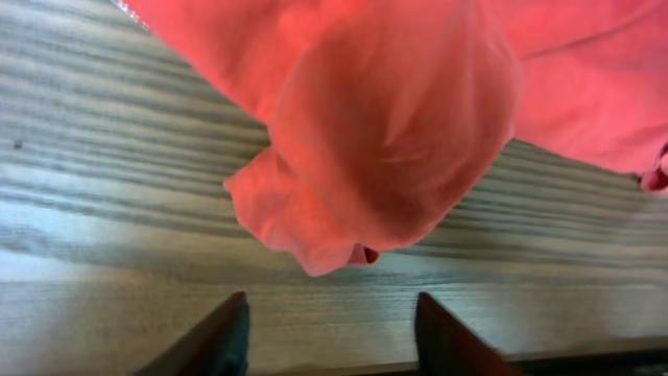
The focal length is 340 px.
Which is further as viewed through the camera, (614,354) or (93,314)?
(614,354)

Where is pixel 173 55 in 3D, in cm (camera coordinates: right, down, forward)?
(-7.1, -5.9, 14.9)

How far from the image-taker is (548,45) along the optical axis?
0.627ft

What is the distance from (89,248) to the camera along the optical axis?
0.558ft

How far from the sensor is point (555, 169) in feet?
0.759

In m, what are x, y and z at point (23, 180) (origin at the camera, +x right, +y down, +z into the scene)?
(-0.140, -0.004, 0.151)

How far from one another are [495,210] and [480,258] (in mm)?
39

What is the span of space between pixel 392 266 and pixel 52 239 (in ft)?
0.622

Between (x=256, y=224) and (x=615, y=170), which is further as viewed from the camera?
(x=615, y=170)

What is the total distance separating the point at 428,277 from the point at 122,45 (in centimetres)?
22.1

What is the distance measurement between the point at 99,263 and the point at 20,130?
0.072 meters

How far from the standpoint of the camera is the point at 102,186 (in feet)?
0.528

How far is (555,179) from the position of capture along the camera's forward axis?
235 millimetres

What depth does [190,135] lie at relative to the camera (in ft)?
0.534

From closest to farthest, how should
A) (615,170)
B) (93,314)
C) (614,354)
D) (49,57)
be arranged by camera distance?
1. (49,57)
2. (93,314)
3. (615,170)
4. (614,354)

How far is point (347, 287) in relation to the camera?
223mm

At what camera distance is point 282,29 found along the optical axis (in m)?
0.155
